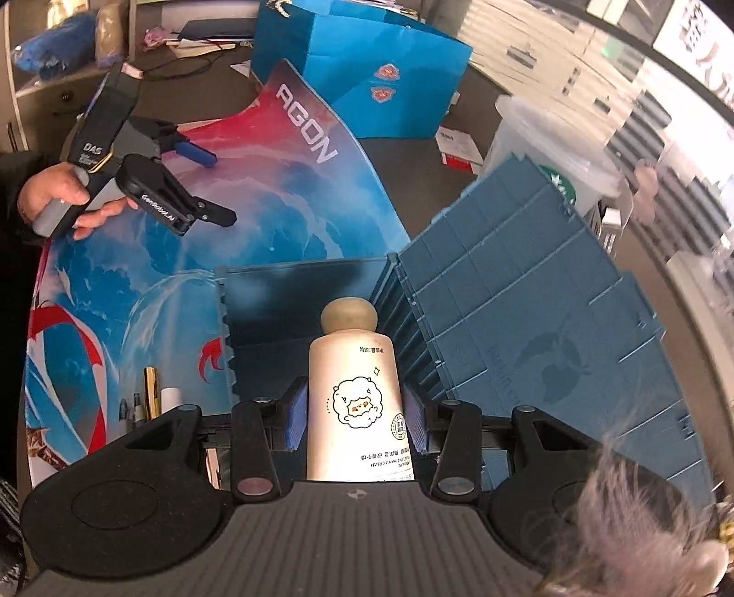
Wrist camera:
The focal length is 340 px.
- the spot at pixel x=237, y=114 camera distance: 0.45 m
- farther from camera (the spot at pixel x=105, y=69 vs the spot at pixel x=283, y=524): the spot at pixel x=105, y=69
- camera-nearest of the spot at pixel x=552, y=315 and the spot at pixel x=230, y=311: the spot at pixel x=552, y=315
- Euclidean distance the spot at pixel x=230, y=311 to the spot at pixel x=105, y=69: 0.88 m
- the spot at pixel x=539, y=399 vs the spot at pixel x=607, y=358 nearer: the spot at pixel x=607, y=358
